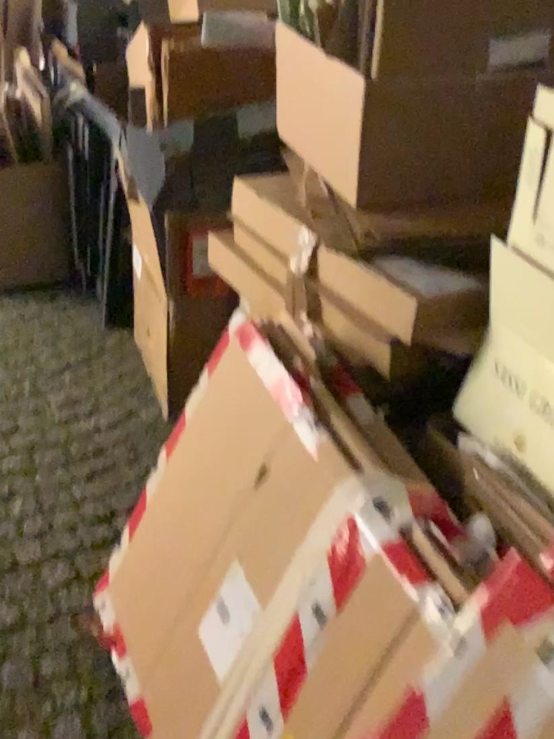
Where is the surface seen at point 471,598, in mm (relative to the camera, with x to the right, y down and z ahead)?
(164, 193, 894)

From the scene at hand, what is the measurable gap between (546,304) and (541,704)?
2.32 feet

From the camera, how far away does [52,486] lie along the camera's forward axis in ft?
7.33

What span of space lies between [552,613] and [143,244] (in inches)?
70.9

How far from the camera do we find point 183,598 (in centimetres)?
156

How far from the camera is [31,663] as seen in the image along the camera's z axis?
1.80 meters

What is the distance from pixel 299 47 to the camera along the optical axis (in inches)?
70.1

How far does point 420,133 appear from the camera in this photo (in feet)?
5.08

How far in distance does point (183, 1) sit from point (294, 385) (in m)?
1.54

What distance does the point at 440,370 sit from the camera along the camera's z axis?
5.20 feet

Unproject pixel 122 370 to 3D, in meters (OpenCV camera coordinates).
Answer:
(-0.38, 0.00, 2.66)

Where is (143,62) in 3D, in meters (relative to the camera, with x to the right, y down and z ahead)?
(-0.35, -0.81, 2.81)

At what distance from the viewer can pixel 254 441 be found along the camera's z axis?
1.52 metres

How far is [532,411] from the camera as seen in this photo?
1.40m

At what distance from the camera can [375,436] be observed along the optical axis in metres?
1.56
